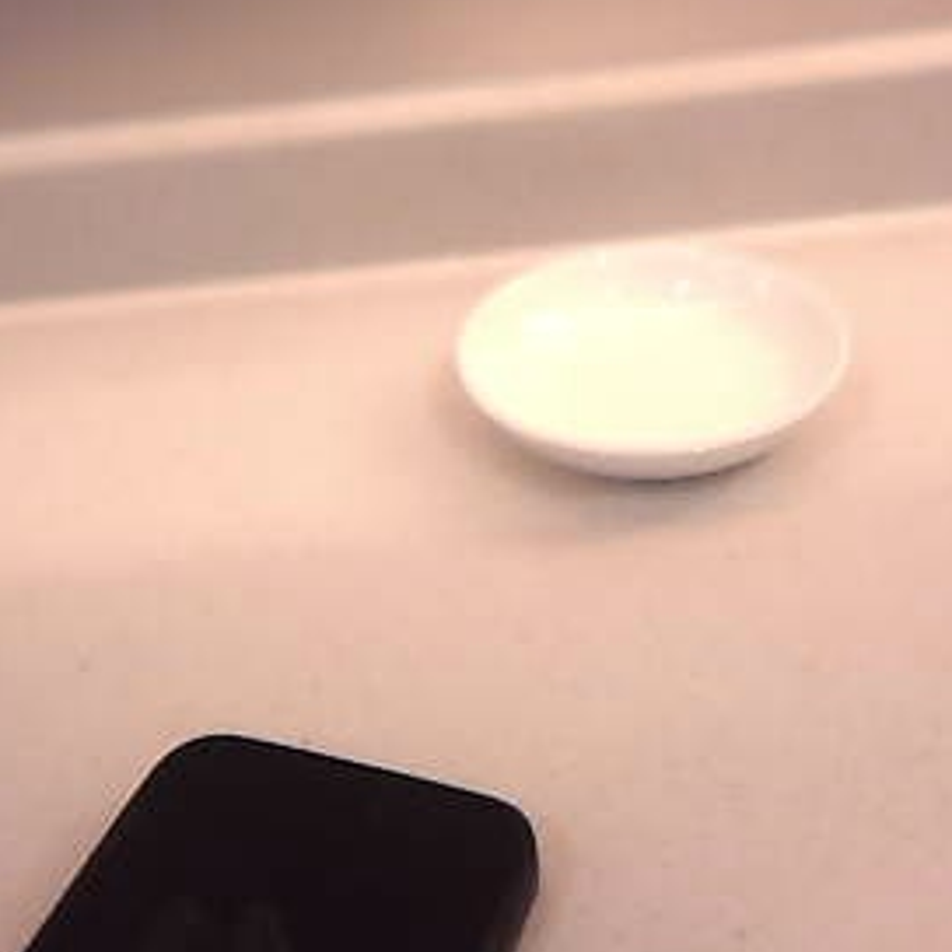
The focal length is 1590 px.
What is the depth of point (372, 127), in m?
0.49
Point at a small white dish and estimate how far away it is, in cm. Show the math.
Position in the image: (659, 362)
Edges: (456, 360), (848, 360)
Apparent span = 848 - 456 = 392 px
Physical span ≈ 10.2 cm
Distance = focal length * physical span / apparent span = 1590 * 10.2 / 392 = 41.4 cm
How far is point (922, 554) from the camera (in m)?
0.37
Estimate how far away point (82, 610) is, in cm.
38.6
